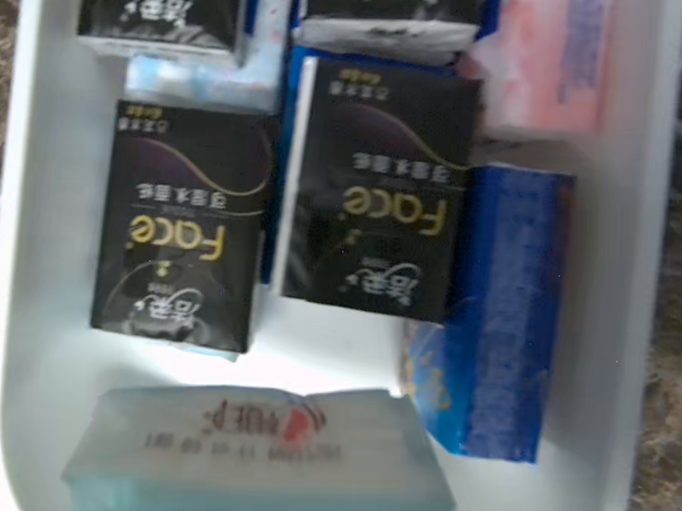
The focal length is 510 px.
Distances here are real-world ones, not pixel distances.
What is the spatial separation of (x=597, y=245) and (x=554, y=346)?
2.7cm

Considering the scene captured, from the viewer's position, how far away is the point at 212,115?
136mm

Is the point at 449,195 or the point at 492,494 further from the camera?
the point at 492,494

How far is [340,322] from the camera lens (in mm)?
195

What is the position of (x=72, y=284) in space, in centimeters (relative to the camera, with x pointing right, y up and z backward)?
(-8.1, -0.8, -14.3)

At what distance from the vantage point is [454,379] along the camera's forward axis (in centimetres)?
15.1

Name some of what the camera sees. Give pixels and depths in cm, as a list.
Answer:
- white storage box [31, 144]: 12.1 cm
- teal pack [252, 483]: 6.0 cm

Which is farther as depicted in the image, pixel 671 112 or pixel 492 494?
pixel 492 494

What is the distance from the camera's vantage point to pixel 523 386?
150mm

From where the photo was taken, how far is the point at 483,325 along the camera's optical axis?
147 mm

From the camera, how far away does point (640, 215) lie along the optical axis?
0.139m

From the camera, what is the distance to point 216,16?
0.435 feet

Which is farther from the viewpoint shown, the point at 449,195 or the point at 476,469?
the point at 476,469

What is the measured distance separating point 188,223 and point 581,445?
0.116 meters

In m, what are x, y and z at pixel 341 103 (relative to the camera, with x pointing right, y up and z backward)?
(-0.001, 0.038, -0.138)

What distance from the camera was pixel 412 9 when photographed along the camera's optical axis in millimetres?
137

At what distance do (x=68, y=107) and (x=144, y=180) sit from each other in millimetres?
30

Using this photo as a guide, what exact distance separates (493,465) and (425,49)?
0.401 feet
